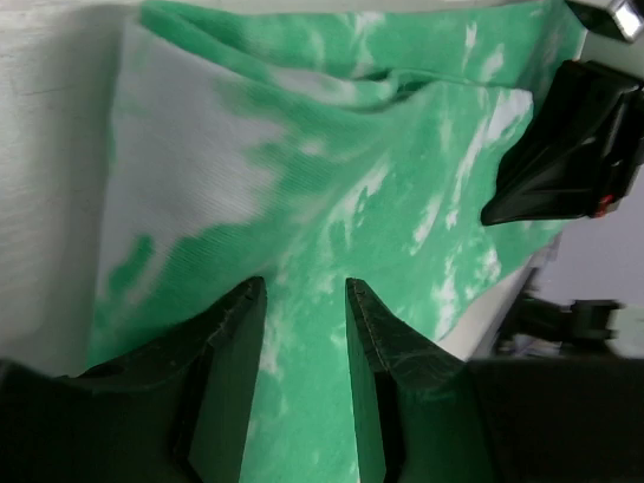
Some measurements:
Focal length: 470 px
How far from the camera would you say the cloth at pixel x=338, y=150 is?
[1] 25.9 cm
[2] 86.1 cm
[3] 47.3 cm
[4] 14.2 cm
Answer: [4] 14.2 cm
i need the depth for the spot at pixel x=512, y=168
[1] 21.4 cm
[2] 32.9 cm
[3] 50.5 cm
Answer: [2] 32.9 cm
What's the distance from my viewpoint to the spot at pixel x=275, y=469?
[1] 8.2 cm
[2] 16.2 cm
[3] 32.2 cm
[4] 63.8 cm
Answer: [2] 16.2 cm
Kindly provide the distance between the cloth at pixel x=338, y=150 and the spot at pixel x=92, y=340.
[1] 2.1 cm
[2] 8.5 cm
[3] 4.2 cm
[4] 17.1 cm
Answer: [2] 8.5 cm
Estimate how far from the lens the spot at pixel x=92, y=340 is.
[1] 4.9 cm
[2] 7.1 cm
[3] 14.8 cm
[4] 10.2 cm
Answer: [4] 10.2 cm
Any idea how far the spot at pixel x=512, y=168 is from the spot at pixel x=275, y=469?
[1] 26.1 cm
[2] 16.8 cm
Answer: [1] 26.1 cm
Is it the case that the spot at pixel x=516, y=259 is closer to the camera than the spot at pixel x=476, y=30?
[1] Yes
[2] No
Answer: [2] No
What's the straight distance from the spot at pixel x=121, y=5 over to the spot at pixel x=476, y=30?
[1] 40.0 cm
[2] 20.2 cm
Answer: [2] 20.2 cm
